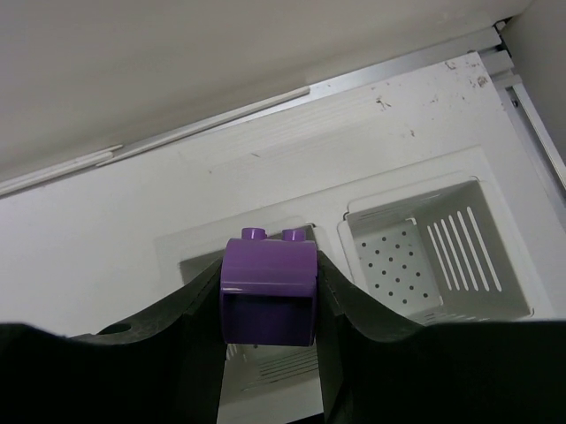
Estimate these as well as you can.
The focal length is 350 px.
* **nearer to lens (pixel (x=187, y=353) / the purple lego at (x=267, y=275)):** Pixel (x=187, y=353)
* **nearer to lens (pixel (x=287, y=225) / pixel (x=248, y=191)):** Pixel (x=287, y=225)
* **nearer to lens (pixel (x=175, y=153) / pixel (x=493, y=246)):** Pixel (x=493, y=246)
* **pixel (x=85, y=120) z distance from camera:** 12.5 in
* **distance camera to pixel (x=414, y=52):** 14.2 in
